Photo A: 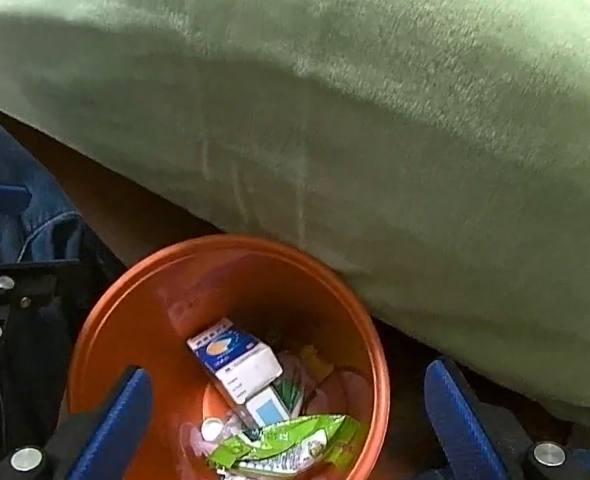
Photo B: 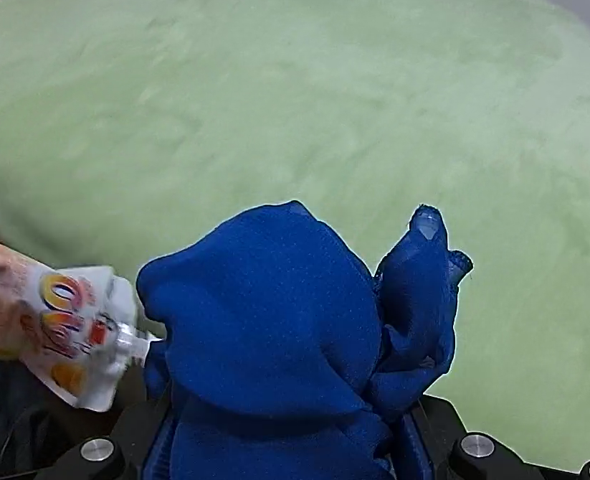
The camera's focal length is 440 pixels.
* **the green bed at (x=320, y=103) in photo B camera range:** 17.0 inches
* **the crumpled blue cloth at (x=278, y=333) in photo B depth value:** 3.3 inches
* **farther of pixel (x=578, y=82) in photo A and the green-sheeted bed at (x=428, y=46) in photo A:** the green-sheeted bed at (x=428, y=46) in photo A
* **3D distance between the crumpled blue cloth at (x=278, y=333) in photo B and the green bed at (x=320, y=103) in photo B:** 15.1 inches
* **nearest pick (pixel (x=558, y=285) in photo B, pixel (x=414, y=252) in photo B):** pixel (x=414, y=252) in photo B
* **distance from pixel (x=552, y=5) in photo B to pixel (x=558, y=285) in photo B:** 59.3 inches
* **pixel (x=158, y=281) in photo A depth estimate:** 13.6 inches
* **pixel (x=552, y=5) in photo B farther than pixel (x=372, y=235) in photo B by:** 37.0 inches
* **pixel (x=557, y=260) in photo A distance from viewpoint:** 6.1 inches
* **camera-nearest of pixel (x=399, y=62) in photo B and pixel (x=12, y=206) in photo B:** pixel (x=12, y=206) in photo B
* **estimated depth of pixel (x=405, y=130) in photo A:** 6.0 inches
